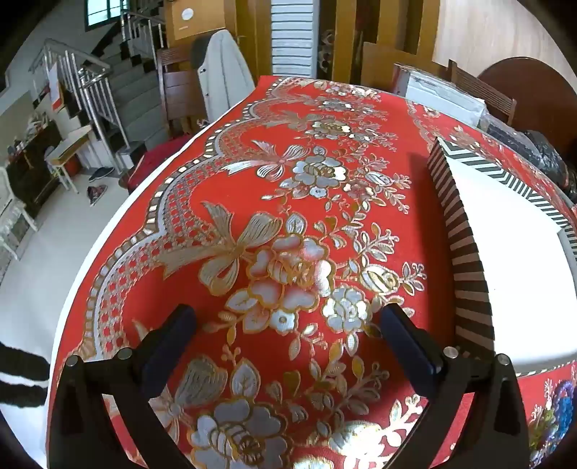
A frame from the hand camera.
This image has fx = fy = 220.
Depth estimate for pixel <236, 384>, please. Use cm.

9.2 centimeters

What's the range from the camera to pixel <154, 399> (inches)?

3.2 inches

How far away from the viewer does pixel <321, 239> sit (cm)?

14.5 centimeters

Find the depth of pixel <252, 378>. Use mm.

94 millimeters

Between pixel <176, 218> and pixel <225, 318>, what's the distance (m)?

0.091 meters

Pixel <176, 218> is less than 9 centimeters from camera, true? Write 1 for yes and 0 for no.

0

